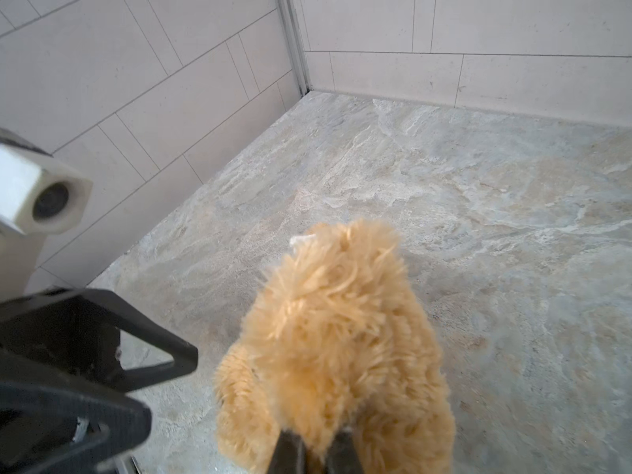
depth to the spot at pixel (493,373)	25.5cm
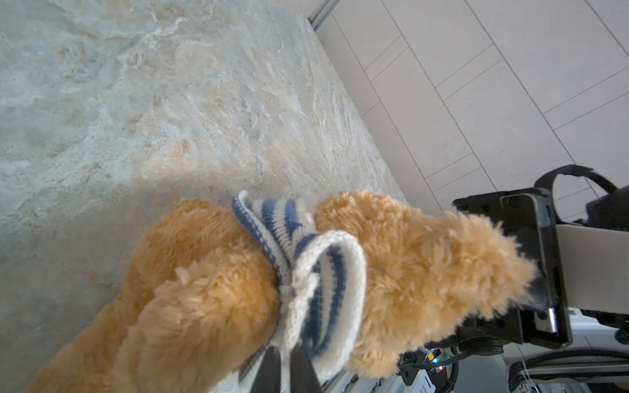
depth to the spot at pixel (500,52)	65.2cm
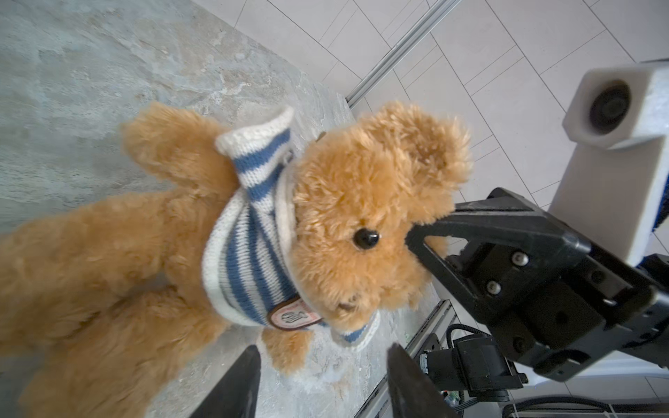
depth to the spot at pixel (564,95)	54.9cm
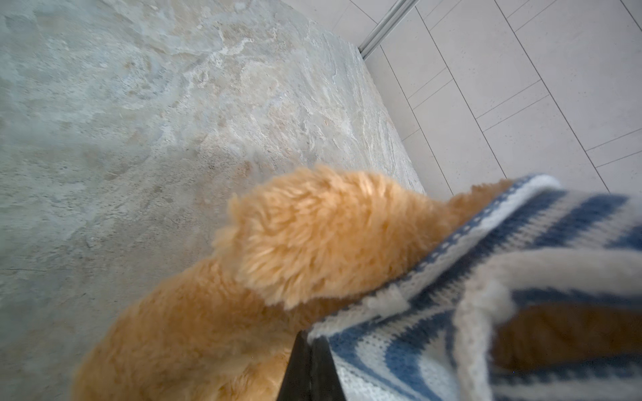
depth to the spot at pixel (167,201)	21.3cm
